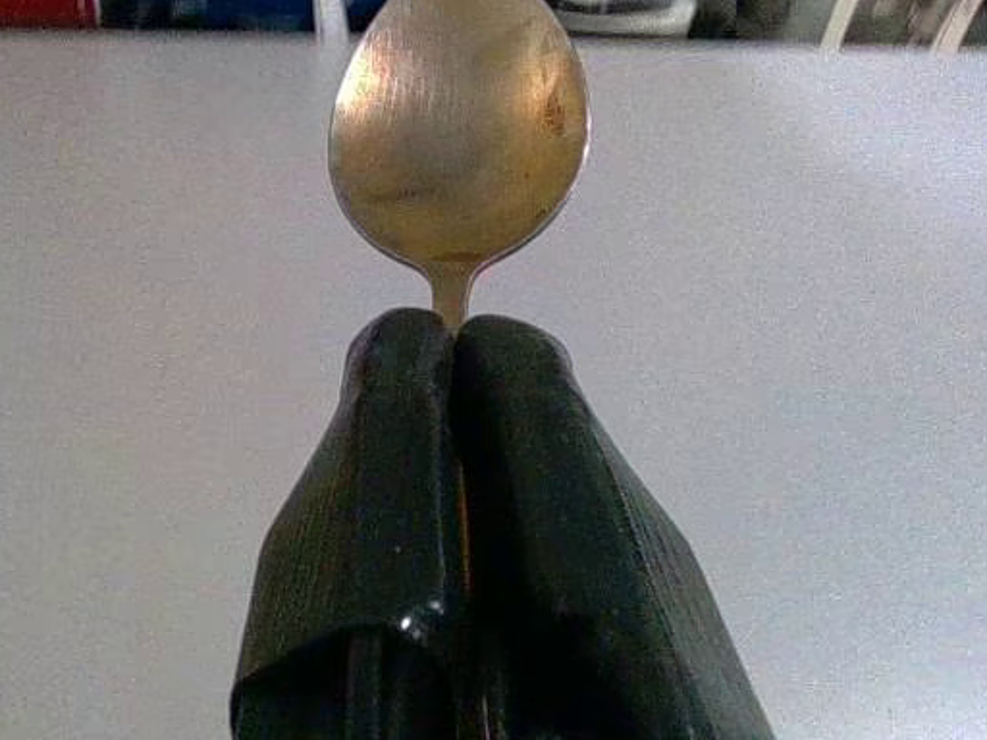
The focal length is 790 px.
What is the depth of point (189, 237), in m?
0.39
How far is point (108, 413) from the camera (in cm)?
29.1
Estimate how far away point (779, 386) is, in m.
0.32
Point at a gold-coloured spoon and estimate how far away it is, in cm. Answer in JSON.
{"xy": [459, 141], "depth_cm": 13.1}
